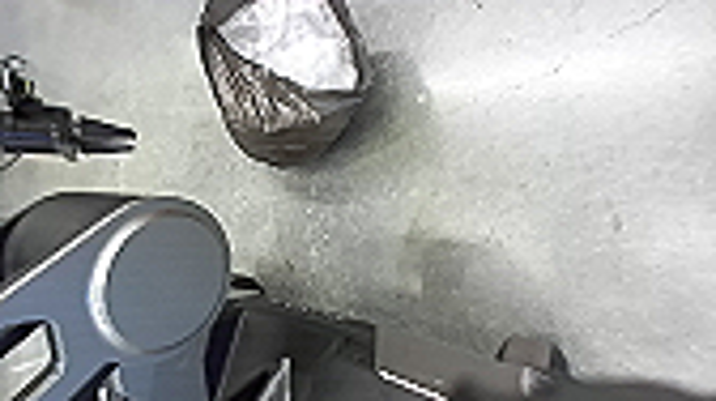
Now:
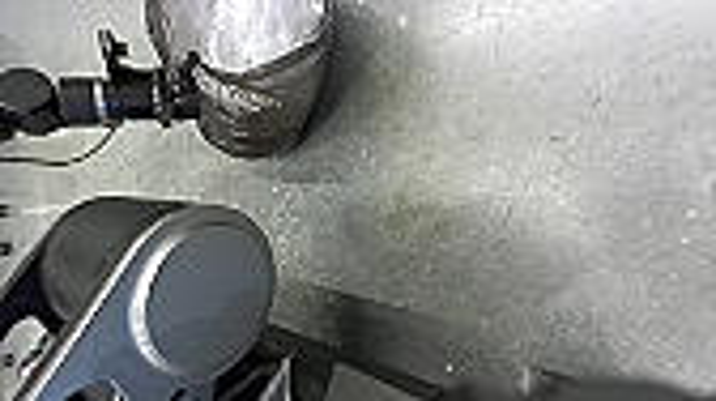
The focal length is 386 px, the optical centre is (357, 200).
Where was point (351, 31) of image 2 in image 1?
[380, 102]
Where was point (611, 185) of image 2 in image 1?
[555, 216]
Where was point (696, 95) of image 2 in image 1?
[603, 164]
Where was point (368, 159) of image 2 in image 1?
[390, 193]
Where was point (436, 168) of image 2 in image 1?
[441, 201]
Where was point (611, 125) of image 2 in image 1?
[555, 179]
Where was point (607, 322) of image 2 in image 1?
[553, 305]
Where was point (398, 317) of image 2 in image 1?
[407, 309]
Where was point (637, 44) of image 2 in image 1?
[570, 131]
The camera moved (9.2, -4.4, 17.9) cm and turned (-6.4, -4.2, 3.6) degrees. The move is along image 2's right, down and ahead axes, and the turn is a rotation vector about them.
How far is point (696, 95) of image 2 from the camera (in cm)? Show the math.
In image 1: (603, 164)
Lens distortion: small
With the camera's turn undone = (603, 164) rotated by (6.4, 4.2, -3.6) degrees = (646, 99)
Disparity in x = 646 - 696 = -50 px
Pixels from centre = 646 - 357 = 289 px
Depth = (focal length * move right - pixels from centre * move ahead) / disparity = (386 * 9.2 - 289 * 17.9) / (-50) = (3551.2 - 5173.1) / (-50) = -1621.9 / (-50) = 32.4 cm
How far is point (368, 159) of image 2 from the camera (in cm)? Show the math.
In image 1: (390, 193)
Lens distortion: small
With the camera's turn undone = (390, 193) rotated by (6.4, 4.2, -3.6) degrees = (417, 146)
Disparity in x = 417 - 368 = 49 px
Pixels from centre = 417 - 357 = 60 px
Depth = (focal length * move right - pixels from centre * move ahead) / disparity = (386 * 9.2 - 60 * 17.9) / 49 = (3551.2 - 1074) / 49 = 2477.2 / 49 = 50.6 cm
